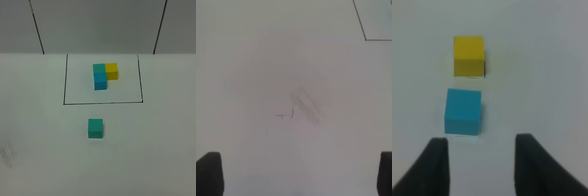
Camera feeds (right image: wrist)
If the jaws kept going straight ahead, would they pass within 2 in of the sky-blue cube @ <463, 111>?
1: Yes
2: No
-> 2
If the jaws kept going straight ahead, would they pass within 2 in of the yellow cube @ <468, 56>?
1: Yes
2: No
-> 2
Project the fingertip-to-sky-blue cube @ <463, 111> vector onto the approach axis: how long is it?
1: 13.4 in
2: 8.7 in
-> 2
How deep is the yellow cube @ <468, 56> relative to the fingertips, in the gripper's pointing direction?
1: 11.4 in
2: 6.2 in
-> 1
